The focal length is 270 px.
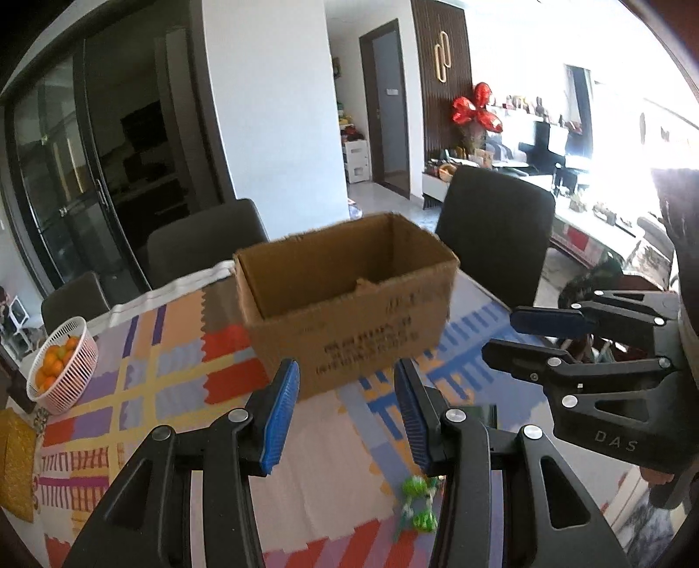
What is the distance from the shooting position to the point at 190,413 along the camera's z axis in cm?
31.2

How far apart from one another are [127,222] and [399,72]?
373.8cm

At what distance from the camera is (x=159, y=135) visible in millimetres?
2219

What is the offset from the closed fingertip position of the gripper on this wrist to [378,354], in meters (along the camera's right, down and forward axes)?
(0.039, 0.034, 0.188)

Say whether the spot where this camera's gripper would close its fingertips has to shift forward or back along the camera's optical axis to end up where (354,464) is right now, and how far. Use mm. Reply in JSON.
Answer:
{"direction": "forward", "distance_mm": 124}

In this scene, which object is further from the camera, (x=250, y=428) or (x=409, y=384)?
(x=409, y=384)

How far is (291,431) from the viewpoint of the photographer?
0.292 metres

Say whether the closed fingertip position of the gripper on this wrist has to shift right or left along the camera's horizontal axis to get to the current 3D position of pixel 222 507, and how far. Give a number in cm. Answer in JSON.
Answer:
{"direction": "left", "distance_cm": 2.8}

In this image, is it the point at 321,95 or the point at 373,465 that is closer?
the point at 373,465

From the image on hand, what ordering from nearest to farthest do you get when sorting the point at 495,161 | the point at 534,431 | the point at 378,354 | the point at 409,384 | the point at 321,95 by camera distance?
the point at 534,431 → the point at 409,384 → the point at 378,354 → the point at 321,95 → the point at 495,161

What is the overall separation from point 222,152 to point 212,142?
76 mm

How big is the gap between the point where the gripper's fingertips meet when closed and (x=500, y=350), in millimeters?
87

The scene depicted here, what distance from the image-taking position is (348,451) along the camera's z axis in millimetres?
267

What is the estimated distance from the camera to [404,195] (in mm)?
2951

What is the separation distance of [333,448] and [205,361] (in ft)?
0.828

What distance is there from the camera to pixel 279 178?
1256 millimetres

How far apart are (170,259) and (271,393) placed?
0.757 meters

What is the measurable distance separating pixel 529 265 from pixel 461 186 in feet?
1.075

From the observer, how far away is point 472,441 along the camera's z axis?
0.063 meters

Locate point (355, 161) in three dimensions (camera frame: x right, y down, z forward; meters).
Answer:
(0.130, -1.834, 3.290)

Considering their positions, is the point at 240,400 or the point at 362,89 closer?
the point at 240,400

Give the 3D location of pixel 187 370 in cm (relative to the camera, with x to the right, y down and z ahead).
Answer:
(-26.0, 12.0, 37.4)

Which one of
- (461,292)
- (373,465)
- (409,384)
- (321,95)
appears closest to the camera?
(409,384)

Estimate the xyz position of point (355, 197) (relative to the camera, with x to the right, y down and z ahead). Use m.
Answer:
(0.115, -1.180, 3.036)

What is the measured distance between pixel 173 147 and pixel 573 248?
8.774 ft

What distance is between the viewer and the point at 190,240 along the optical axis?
0.670m

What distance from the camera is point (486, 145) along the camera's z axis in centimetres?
238.3
